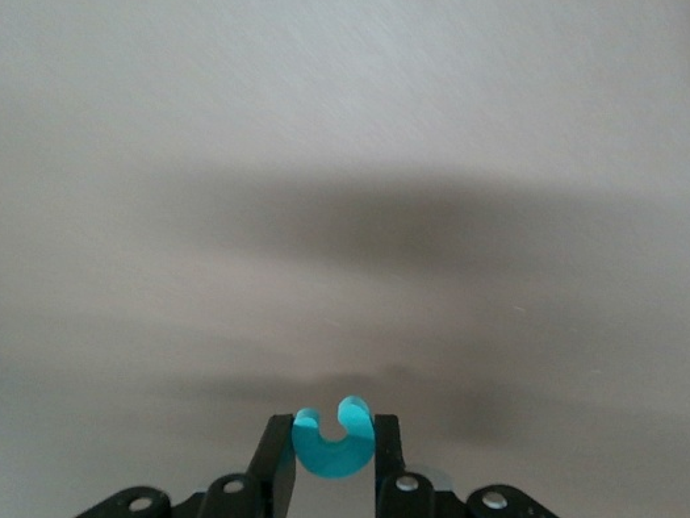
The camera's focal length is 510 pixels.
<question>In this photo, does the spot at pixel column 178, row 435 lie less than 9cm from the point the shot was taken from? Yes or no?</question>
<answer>no</answer>
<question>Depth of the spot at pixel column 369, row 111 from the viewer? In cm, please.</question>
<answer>about 17.5cm</answer>
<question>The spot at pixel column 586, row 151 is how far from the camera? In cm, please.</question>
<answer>about 17.3cm</answer>
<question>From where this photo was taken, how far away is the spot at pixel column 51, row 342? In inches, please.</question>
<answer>about 8.2in</answer>
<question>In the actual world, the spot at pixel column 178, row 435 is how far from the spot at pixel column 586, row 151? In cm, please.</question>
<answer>about 19.3cm</answer>
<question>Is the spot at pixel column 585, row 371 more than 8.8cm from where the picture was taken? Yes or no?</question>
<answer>yes</answer>
